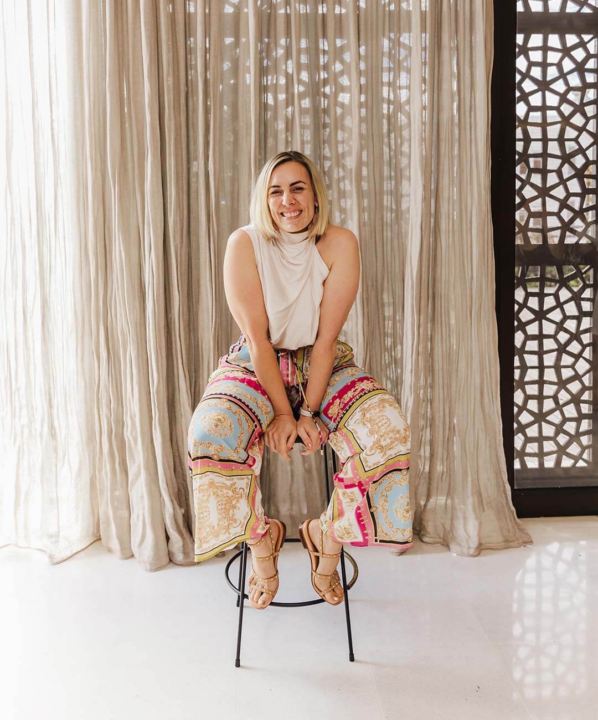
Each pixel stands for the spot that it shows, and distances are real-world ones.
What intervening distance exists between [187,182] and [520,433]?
1.72m

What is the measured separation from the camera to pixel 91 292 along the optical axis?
2.53 m

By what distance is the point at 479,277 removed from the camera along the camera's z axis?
8.55 ft

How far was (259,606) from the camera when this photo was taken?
6.55ft

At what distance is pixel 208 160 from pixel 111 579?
157 cm

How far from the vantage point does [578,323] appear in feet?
9.29

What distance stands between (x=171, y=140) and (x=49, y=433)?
3.94 ft

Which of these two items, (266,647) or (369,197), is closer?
(266,647)

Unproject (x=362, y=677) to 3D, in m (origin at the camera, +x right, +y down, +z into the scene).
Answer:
(0.18, 0.88, 1.85)

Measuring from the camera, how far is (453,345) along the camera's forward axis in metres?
2.66

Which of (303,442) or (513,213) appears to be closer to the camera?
(303,442)

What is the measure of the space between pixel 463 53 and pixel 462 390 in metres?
1.28

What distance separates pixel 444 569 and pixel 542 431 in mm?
800

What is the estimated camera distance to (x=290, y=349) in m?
2.18

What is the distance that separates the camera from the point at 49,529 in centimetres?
261

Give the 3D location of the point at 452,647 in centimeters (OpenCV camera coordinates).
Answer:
(45, 85, 198)

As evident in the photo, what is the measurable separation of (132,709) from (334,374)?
3.65 feet

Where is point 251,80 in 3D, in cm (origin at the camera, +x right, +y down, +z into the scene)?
(-17, -102, 245)

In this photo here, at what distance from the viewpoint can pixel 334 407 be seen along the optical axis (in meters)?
2.08

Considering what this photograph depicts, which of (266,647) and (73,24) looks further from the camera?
(73,24)

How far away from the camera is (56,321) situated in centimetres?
258
